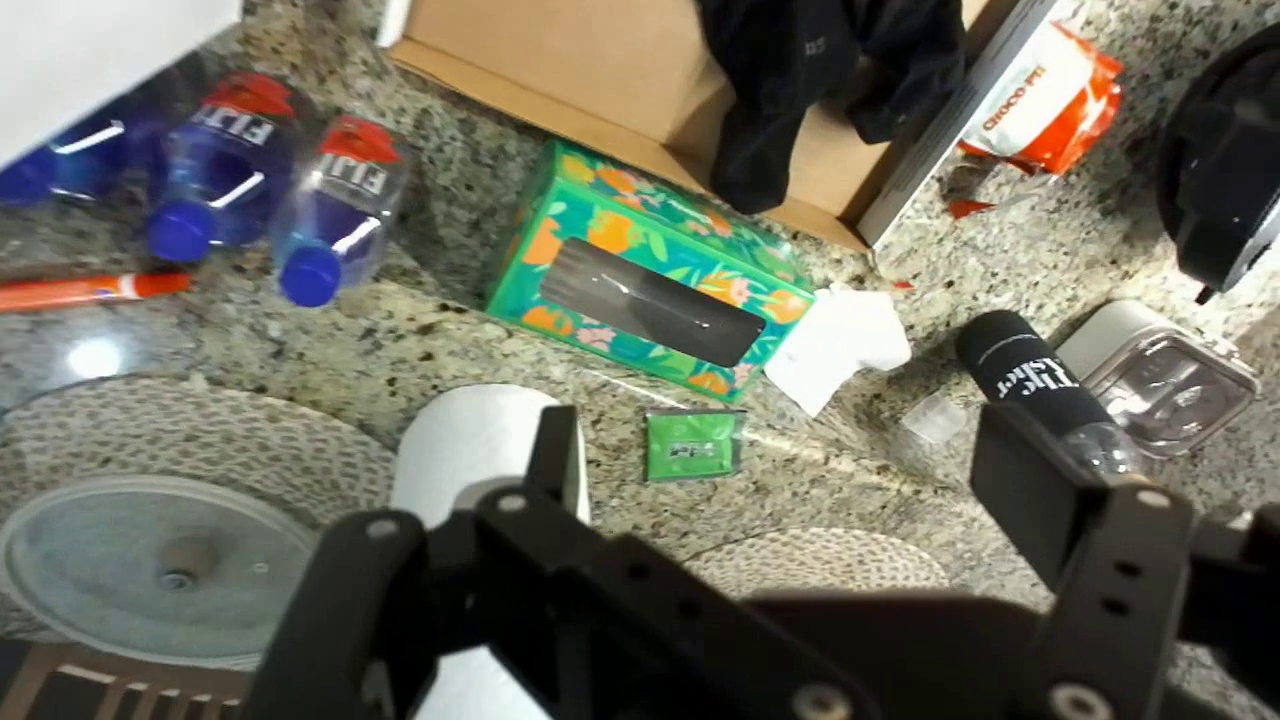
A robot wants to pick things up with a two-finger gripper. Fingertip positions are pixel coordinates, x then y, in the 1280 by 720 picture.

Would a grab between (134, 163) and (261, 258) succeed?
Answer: Yes

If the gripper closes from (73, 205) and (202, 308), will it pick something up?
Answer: No

